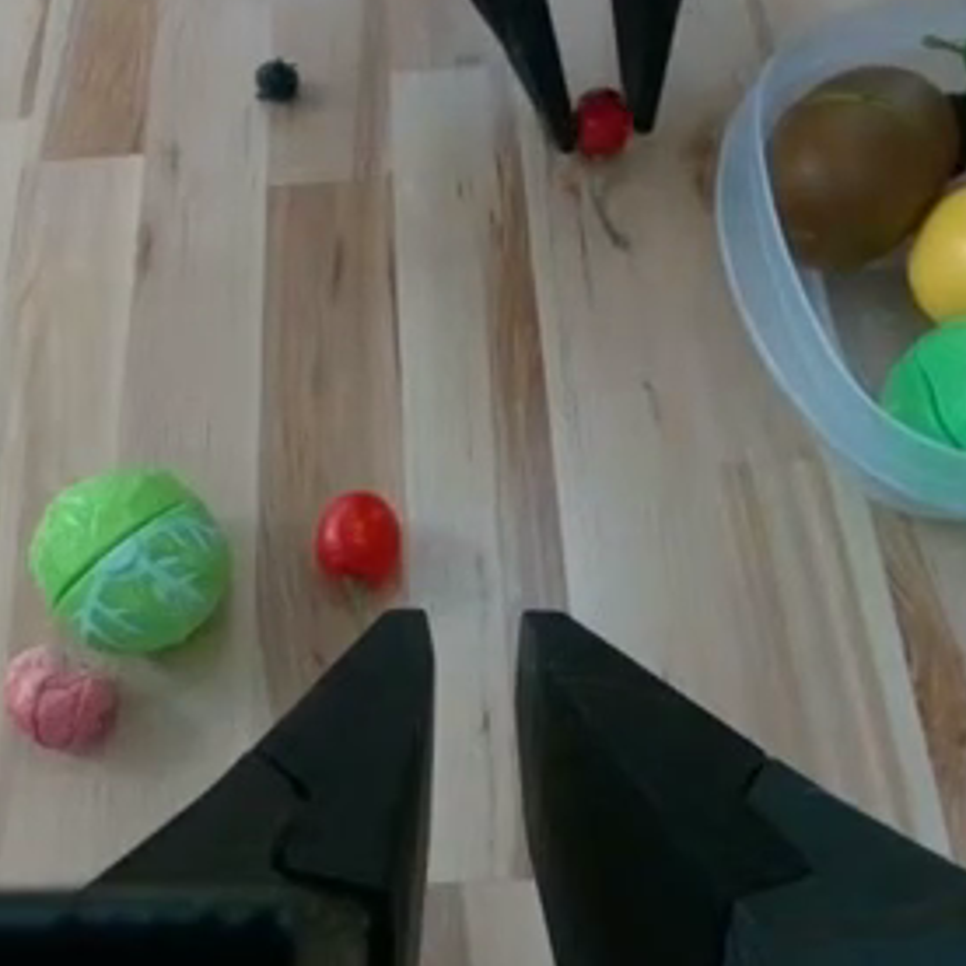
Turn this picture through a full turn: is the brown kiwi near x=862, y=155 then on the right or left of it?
right
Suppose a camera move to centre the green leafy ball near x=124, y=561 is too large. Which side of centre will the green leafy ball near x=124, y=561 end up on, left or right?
right
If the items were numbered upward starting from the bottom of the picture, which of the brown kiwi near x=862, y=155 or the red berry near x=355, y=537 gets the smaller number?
the red berry
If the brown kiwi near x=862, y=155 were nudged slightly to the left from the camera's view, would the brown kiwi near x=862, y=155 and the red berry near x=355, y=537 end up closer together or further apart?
closer together
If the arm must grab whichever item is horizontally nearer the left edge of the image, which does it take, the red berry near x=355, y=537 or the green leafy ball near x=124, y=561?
the green leafy ball
